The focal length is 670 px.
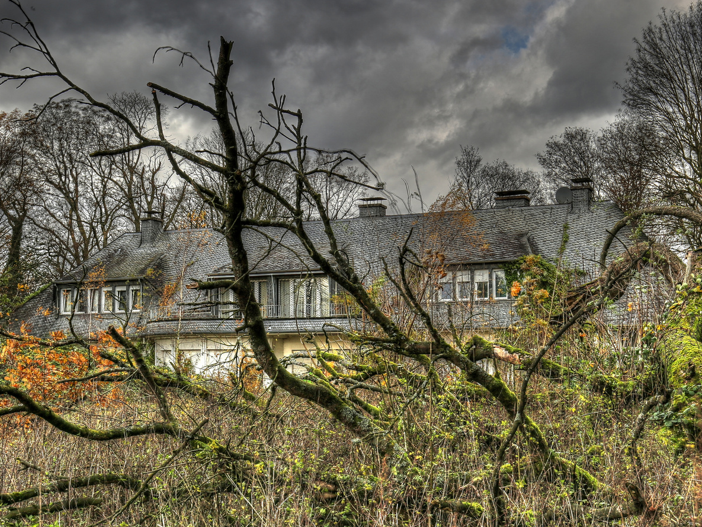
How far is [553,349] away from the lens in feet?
22.3

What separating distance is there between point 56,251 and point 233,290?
73.4 ft

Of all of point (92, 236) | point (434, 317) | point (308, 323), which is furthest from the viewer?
point (92, 236)

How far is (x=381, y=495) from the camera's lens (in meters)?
3.98

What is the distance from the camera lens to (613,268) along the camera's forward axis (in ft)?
22.1

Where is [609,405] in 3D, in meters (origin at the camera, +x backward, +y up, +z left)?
(-5.53, -1.16, -2.11)

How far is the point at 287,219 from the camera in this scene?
4.44 m

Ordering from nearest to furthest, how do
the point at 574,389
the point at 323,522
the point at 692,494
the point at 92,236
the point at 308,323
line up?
the point at 692,494, the point at 323,522, the point at 574,389, the point at 308,323, the point at 92,236

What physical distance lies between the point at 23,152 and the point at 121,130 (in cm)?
345

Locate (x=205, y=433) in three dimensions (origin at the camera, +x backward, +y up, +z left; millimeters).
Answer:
(-4981, -1259, 1081)

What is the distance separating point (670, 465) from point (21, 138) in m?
24.3

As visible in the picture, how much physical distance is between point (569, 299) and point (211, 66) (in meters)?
5.07

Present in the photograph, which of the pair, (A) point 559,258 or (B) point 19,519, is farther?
(A) point 559,258

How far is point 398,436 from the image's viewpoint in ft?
15.0

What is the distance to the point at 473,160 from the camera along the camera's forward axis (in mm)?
32335

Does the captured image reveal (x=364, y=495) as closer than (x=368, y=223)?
Yes

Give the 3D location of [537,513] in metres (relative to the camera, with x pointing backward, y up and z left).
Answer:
(-3.79, -1.39, -1.04)

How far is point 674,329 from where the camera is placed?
5438 mm

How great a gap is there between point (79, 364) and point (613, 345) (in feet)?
17.2

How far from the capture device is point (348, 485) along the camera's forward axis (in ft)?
14.6

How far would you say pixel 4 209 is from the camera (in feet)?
75.3

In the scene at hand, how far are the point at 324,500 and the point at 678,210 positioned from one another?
4.58 metres
